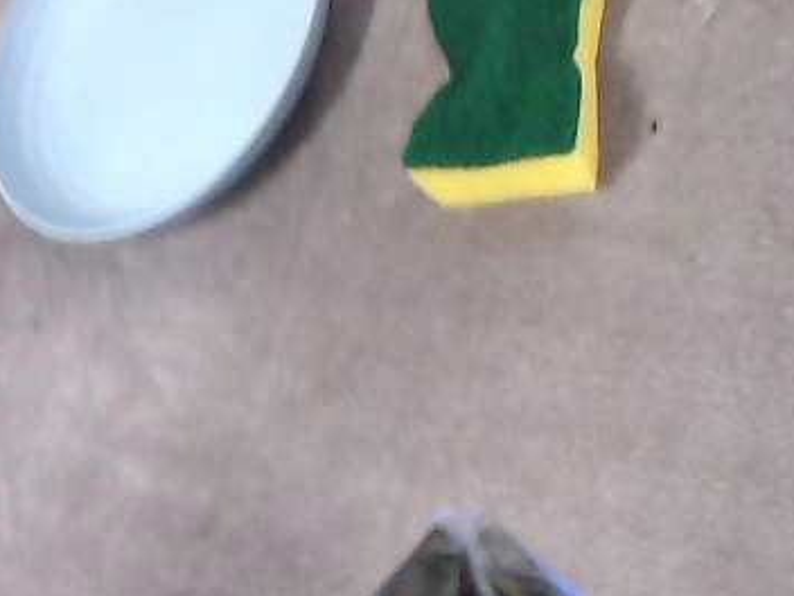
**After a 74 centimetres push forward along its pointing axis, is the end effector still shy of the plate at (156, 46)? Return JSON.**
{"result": false}

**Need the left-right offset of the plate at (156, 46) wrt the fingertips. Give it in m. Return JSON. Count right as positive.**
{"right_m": -0.144}

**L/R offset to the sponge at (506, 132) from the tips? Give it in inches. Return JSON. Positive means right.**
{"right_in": 0.5}

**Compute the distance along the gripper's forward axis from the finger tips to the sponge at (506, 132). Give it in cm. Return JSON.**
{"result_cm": 22.8}

